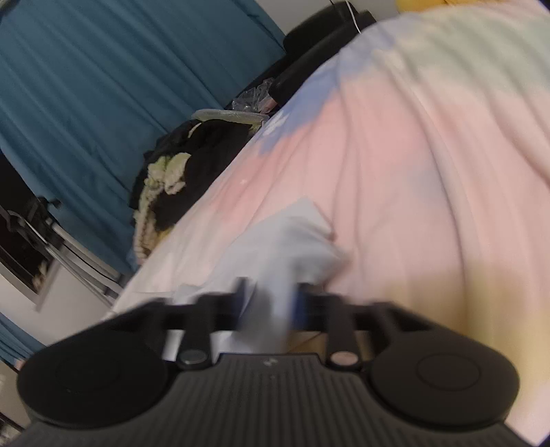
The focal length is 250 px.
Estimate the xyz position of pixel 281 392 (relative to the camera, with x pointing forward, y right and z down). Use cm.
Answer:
(5.0, 0.3, 4.0)

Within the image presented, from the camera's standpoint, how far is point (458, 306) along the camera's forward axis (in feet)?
0.306

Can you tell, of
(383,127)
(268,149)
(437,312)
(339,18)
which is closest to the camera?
(437,312)

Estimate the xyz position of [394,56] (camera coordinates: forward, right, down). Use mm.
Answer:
(272, 176, -229)

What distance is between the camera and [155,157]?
105.6 centimetres

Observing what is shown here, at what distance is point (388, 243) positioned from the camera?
142 mm

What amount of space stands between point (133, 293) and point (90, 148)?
112.0 centimetres

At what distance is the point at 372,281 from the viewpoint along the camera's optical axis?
5.22 inches

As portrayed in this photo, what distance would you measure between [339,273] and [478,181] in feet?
0.361

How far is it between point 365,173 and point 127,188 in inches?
52.73

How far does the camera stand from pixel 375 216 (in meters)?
0.161

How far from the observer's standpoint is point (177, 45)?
110.7cm

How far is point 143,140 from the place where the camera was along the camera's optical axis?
1210 mm

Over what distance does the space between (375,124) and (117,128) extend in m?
1.335

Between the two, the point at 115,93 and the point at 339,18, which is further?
the point at 115,93

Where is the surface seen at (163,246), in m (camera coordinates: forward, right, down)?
(0.398, -0.172, 0.041)

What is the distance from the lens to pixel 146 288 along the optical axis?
351mm

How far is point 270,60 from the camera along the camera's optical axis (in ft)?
4.603

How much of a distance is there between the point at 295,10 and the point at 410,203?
1.541 meters

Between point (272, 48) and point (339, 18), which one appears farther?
point (272, 48)

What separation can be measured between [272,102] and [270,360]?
120.5 cm

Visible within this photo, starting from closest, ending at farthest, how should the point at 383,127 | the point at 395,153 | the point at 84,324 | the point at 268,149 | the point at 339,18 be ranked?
1. the point at 395,153
2. the point at 383,127
3. the point at 268,149
4. the point at 339,18
5. the point at 84,324

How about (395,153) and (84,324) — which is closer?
(395,153)
